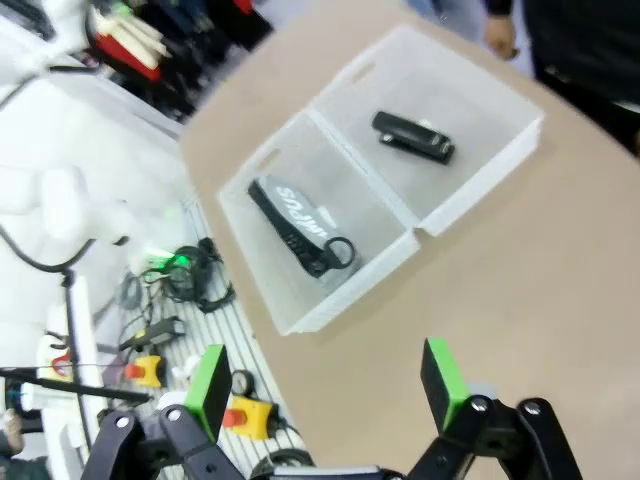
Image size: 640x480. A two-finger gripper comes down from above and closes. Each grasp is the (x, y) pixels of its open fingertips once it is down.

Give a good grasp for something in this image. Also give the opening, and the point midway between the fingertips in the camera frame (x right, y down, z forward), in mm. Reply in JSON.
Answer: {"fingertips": [[398, 161], [427, 119]], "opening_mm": 80, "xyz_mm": [134, -153, 495]}

